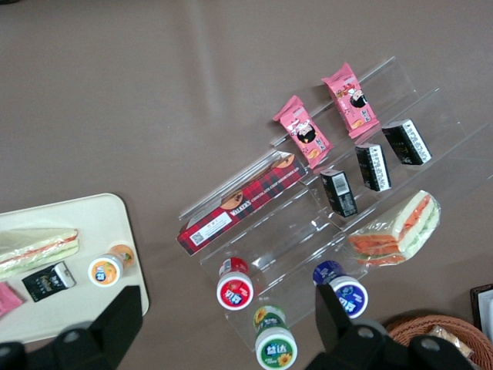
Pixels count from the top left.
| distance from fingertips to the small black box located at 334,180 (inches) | 13 |
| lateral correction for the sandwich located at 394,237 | right |
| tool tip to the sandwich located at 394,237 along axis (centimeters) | 20 |
